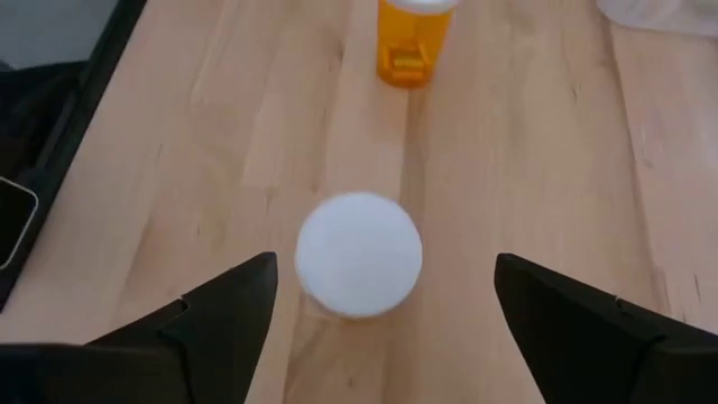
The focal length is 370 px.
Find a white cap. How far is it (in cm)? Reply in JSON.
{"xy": [357, 258], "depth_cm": 12.1}
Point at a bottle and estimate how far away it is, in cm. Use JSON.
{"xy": [415, 20], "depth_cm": 19.3}
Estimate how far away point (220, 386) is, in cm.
7.3
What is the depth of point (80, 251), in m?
0.187
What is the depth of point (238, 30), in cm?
24.3
